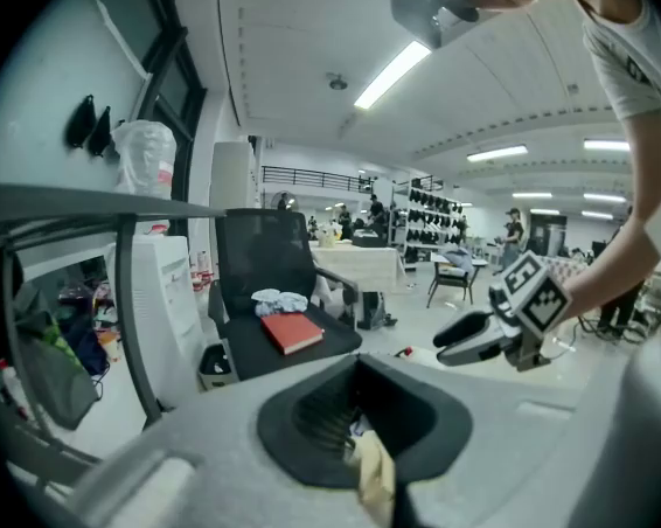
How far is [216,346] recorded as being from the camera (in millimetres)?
903

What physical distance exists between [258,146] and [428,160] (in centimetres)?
605.1

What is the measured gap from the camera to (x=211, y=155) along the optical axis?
161.6 centimetres

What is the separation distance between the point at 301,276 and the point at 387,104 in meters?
2.91

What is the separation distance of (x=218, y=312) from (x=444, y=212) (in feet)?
15.35

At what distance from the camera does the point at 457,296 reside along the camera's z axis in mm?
2214

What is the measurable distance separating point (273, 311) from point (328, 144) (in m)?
3.67

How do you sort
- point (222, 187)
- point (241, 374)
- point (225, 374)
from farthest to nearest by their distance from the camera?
1. point (222, 187)
2. point (225, 374)
3. point (241, 374)

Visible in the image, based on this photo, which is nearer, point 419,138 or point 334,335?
point 334,335

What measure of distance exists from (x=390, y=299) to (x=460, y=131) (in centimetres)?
329.4

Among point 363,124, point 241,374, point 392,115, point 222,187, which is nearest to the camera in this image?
point 241,374

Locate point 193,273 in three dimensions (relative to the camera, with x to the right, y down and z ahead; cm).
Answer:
(-127.1, 8.5, 145.1)

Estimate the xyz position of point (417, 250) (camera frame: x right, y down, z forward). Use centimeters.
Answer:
(195.8, -31.3, 367.7)

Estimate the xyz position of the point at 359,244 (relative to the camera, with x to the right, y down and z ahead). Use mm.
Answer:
(224, -153, 1369)

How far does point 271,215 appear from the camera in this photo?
93.8 centimetres

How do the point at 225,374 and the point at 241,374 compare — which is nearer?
the point at 241,374

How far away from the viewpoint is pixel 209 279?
1.23 m

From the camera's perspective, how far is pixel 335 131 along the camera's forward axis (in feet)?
10.01

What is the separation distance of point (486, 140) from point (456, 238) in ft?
8.13

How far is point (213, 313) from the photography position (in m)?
0.46

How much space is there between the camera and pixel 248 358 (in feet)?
1.81

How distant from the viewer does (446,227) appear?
374.6cm

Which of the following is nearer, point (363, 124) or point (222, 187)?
point (222, 187)
